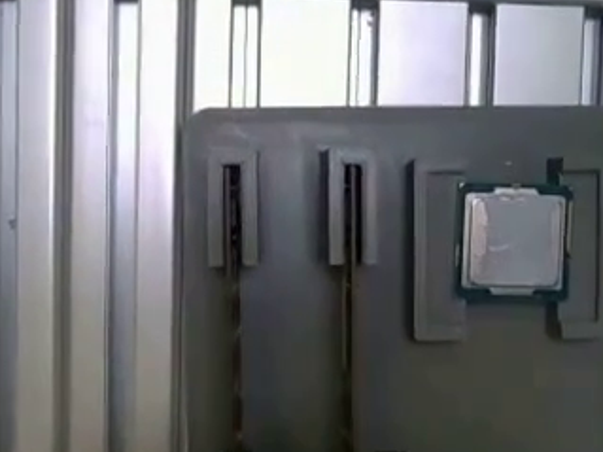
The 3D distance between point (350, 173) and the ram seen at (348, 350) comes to 59 mm.
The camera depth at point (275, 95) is 246 mm.
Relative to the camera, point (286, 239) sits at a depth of 241 mm.
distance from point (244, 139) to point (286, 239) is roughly 35 mm
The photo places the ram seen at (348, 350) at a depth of 240 mm.
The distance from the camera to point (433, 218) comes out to 237 mm.
